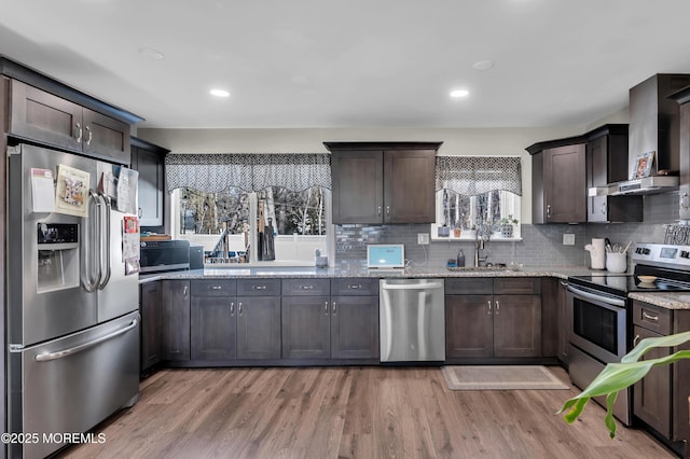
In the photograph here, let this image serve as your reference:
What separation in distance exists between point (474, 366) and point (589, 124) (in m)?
2.89

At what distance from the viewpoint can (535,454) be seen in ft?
7.28

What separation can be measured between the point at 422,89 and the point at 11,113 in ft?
8.86

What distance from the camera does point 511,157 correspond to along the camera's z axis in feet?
13.8

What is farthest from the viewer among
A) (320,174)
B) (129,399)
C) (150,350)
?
(320,174)

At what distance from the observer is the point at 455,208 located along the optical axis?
4273mm

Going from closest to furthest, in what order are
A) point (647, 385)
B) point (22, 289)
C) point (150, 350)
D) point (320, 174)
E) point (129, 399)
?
point (22, 289) → point (647, 385) → point (129, 399) → point (150, 350) → point (320, 174)

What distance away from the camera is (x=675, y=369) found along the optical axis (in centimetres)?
213

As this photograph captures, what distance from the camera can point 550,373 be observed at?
337 centimetres

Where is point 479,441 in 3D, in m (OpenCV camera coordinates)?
(0.84, 1.33, 2.36)

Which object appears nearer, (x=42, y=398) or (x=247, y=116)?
(x=42, y=398)

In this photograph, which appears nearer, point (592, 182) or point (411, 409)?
point (411, 409)

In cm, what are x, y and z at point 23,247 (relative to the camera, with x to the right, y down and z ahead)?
(-169, 9, 197)

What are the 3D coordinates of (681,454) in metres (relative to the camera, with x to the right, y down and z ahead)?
(1.93, 1.29, 2.15)

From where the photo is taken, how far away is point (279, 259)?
4355mm

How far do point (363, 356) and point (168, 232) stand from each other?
257 cm

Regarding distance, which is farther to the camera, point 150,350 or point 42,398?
point 150,350

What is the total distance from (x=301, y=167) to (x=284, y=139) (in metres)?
0.39

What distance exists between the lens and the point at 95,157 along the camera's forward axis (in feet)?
8.21

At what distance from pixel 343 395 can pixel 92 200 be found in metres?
2.26

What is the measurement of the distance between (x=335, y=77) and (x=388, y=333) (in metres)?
2.29

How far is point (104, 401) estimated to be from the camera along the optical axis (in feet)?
8.18

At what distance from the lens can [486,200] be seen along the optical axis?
4.28m
